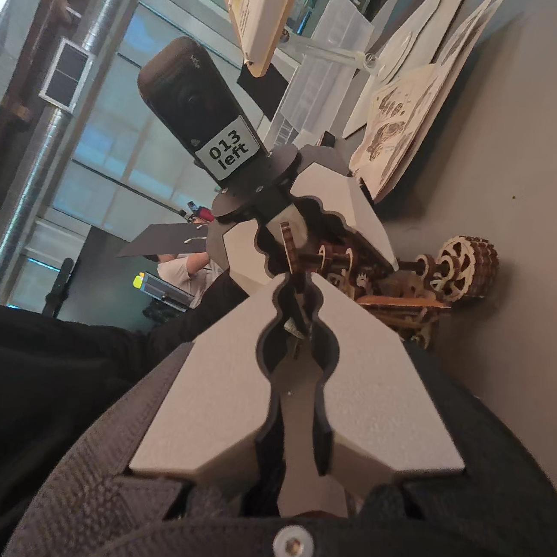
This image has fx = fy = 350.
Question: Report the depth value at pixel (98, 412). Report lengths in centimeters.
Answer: It's about 29.8 centimeters away.

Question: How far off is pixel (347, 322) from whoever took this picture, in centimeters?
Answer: Depth: 10.1 centimeters.

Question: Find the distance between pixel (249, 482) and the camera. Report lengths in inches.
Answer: 2.7 inches or so.

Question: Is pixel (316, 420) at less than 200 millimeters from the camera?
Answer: Yes

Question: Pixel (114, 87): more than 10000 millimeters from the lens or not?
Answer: No

